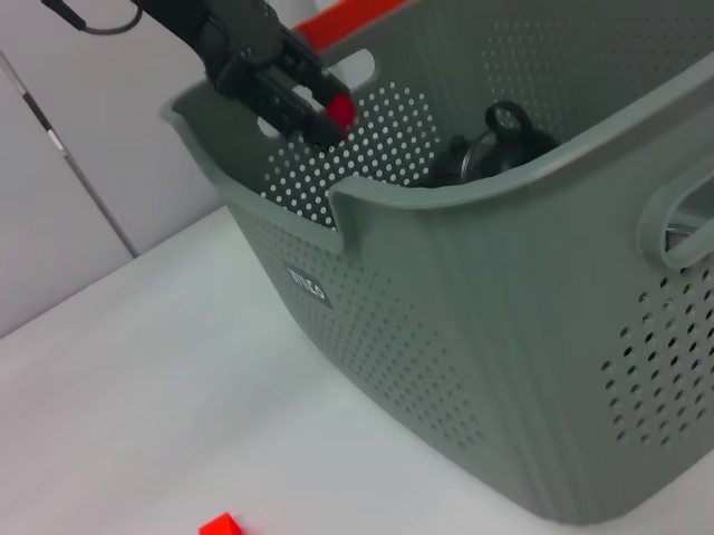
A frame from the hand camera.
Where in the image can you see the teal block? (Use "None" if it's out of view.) None
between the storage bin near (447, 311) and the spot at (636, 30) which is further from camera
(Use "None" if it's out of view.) It's the spot at (636, 30).
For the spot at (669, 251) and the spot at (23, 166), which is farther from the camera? It's the spot at (23, 166).
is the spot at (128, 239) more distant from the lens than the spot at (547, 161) yes
